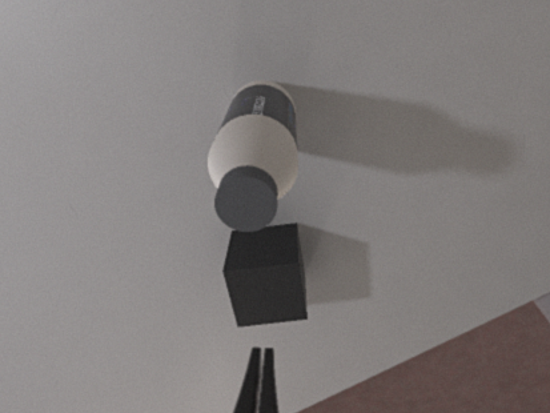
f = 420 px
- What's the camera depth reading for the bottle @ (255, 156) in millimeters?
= 213
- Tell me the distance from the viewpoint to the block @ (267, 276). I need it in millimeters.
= 338
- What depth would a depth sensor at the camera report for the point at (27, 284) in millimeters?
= 426
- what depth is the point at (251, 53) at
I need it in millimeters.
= 313
